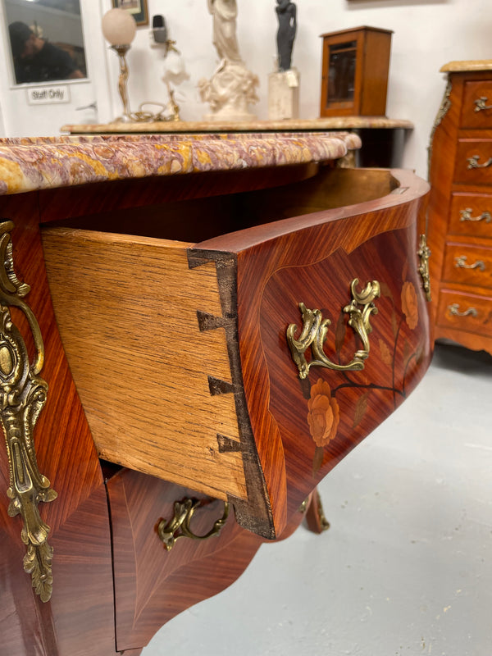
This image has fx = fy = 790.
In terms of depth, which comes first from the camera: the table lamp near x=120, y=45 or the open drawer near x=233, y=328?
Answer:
The open drawer.
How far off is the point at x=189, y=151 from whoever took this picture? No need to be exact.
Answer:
Approx. 1.0 meters.
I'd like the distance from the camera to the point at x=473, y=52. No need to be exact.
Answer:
Approx. 2.4 meters.
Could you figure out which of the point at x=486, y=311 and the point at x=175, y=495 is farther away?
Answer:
The point at x=486, y=311.
